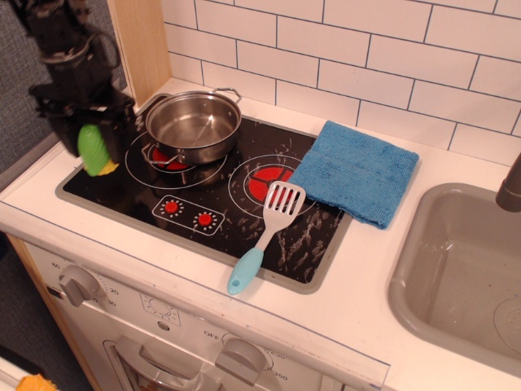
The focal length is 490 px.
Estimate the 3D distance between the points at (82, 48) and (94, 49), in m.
0.021
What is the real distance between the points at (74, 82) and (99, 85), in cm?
2.8
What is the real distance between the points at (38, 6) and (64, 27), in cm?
2.5
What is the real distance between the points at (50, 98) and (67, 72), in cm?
4.3
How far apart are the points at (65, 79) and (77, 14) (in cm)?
5.7
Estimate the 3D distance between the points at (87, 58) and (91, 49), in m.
0.009
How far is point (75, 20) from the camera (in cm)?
37.9
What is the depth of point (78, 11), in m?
0.371
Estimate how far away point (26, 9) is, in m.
0.378
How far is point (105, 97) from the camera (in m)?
0.421
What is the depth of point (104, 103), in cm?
41.5
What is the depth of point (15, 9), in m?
0.357
